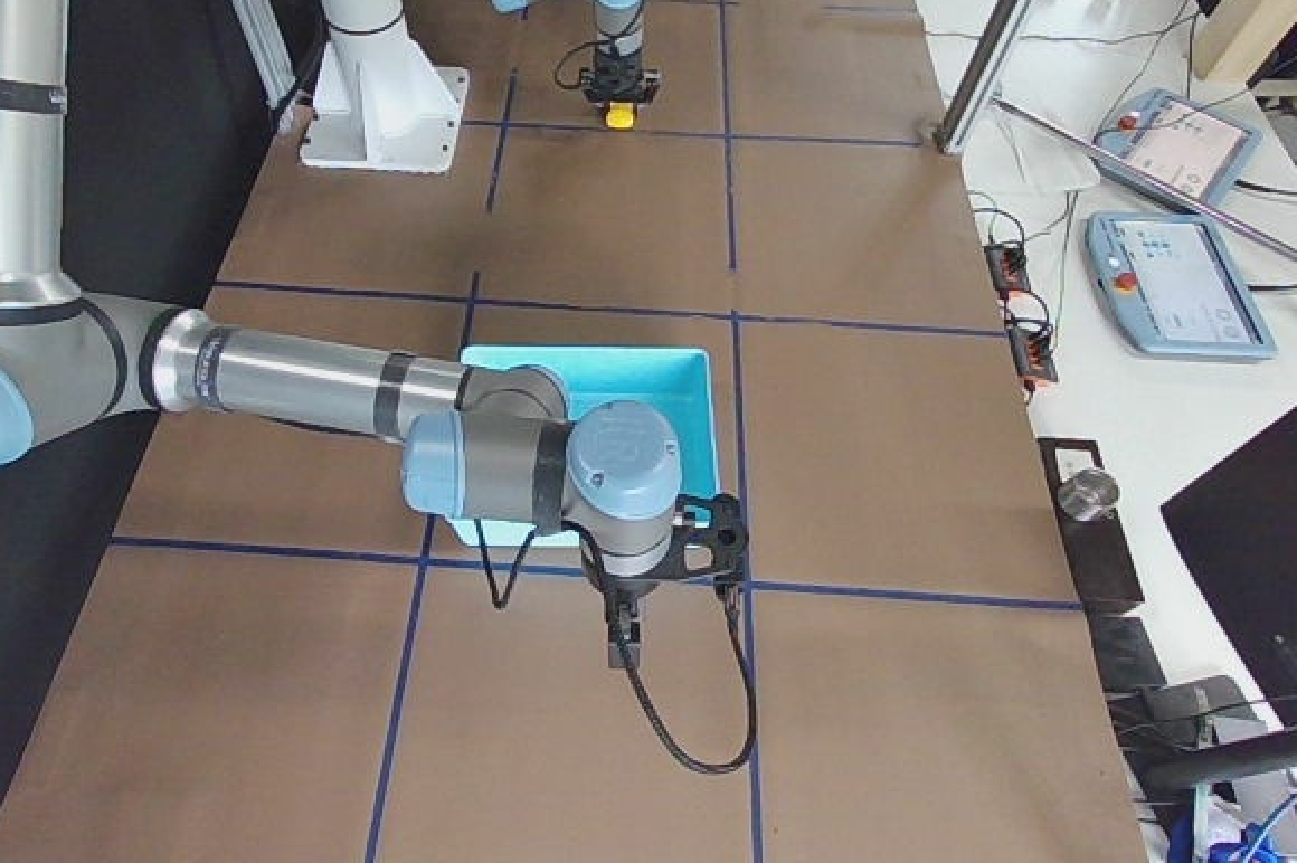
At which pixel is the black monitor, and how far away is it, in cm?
(1233, 533), 90.9 cm
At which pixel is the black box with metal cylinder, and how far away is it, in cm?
(1085, 490), 108.6 cm
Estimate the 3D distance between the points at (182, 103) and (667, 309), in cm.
83.9
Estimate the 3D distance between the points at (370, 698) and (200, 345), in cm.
46.7
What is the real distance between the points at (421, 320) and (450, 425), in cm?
67.3
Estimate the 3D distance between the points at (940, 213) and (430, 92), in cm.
88.3
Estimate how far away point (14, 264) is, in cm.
59.2
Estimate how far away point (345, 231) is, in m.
1.341
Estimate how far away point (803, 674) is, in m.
0.951
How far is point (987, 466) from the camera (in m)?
1.098
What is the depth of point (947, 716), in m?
0.921
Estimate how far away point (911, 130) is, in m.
1.473
